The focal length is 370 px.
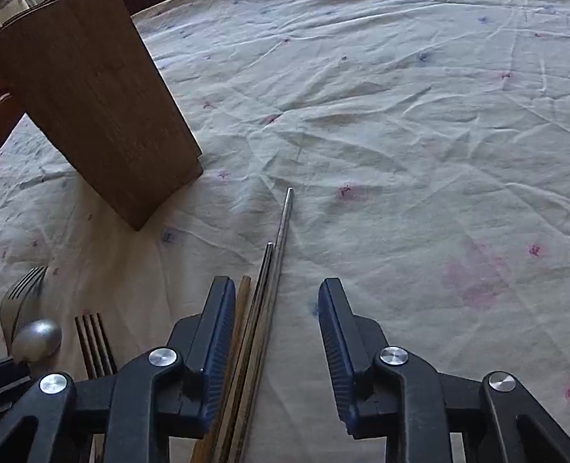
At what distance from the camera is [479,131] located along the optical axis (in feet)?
0.57

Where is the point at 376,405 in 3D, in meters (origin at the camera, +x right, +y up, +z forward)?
(0.020, -0.039, 0.075)

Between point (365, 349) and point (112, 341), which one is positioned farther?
point (112, 341)

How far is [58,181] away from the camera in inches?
10.60

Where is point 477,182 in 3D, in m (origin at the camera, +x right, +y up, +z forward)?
(0.092, 0.021, 0.158)

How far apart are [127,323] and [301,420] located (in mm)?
100

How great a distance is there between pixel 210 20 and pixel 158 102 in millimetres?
248

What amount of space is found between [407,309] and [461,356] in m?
0.03

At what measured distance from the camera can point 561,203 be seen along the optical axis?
0.447 feet

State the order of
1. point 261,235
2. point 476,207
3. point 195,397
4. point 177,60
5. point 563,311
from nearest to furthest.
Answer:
1. point 195,397
2. point 563,311
3. point 476,207
4. point 261,235
5. point 177,60

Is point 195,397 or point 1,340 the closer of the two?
point 195,397

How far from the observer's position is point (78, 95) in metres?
0.14

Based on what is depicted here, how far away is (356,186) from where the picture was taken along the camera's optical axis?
0.586 ft

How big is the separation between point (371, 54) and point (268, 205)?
14.1cm

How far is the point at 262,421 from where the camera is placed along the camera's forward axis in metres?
0.13

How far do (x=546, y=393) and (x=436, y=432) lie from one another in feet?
0.26

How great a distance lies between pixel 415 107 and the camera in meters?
0.20

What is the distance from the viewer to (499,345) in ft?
0.39

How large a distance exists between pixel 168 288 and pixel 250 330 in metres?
0.05

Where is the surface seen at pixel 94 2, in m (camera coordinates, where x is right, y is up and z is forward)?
(-0.085, 0.100, 0.124)

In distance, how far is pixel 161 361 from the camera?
0.248 feet

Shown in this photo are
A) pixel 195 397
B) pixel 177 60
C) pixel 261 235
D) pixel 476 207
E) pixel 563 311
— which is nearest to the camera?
pixel 195 397

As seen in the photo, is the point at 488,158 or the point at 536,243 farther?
the point at 488,158
